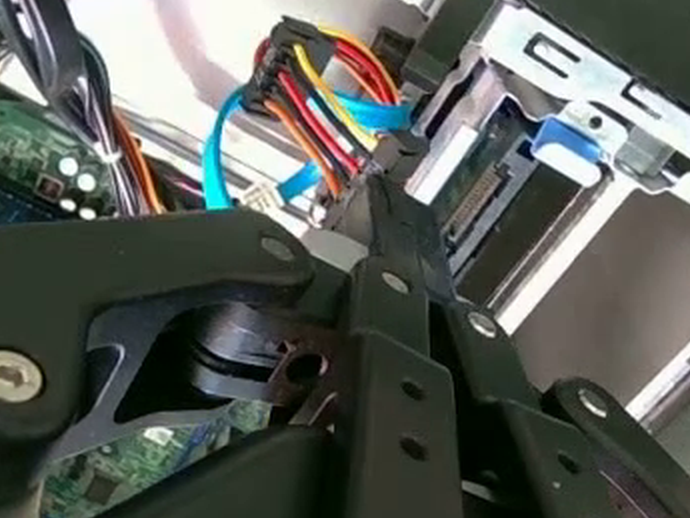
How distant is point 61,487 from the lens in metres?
0.435

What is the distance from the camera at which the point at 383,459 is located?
79 millimetres

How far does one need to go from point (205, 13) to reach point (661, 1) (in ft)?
0.709

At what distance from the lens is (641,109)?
174 millimetres

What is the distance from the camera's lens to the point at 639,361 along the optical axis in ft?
0.824

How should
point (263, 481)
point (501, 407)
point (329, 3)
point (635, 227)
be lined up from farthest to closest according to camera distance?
point (329, 3) → point (635, 227) → point (501, 407) → point (263, 481)

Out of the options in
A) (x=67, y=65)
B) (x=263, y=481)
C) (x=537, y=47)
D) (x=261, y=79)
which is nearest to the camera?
(x=263, y=481)

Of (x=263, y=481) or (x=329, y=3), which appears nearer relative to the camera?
(x=263, y=481)

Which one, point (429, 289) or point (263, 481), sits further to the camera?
point (429, 289)

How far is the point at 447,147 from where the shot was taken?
0.204 meters

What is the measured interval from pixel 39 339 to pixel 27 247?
0.015m

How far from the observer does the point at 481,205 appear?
20.4 cm

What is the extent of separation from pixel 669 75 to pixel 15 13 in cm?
17.7

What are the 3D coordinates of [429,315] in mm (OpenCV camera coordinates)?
(13, 9, 123)

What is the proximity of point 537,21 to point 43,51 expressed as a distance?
13.6cm

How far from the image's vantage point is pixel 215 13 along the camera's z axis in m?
0.331

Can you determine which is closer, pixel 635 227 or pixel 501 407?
pixel 501 407

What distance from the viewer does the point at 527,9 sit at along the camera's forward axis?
16.5 centimetres

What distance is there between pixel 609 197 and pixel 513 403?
111 millimetres

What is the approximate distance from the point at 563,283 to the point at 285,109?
0.185m

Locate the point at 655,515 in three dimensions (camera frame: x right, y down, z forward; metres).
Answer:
(0.041, 0.034, 0.104)

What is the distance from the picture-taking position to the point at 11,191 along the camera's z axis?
1.133 ft

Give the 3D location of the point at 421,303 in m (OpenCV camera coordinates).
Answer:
(0.012, 0.007, 0.126)
